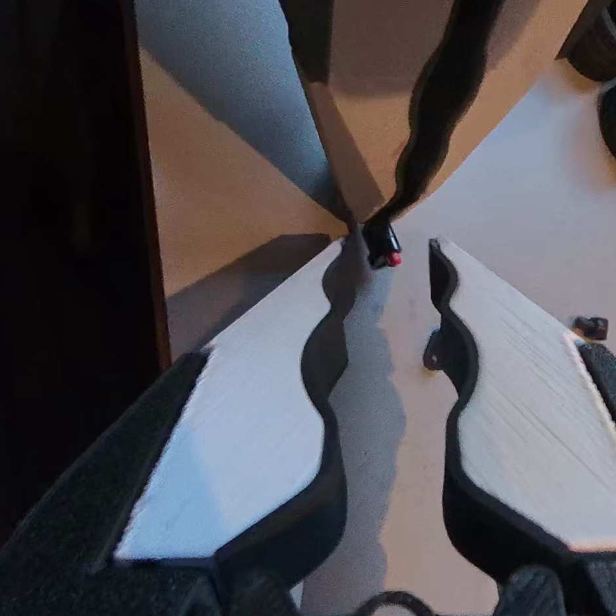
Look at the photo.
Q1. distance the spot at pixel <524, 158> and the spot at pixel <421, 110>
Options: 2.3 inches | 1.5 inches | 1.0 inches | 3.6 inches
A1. 3.6 inches

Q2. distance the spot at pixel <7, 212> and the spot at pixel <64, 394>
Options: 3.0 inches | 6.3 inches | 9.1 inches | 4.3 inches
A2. 3.0 inches

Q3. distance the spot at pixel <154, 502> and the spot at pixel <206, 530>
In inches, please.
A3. 0.3 inches.

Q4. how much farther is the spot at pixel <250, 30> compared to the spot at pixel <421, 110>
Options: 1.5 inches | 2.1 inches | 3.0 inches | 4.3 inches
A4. 1.5 inches

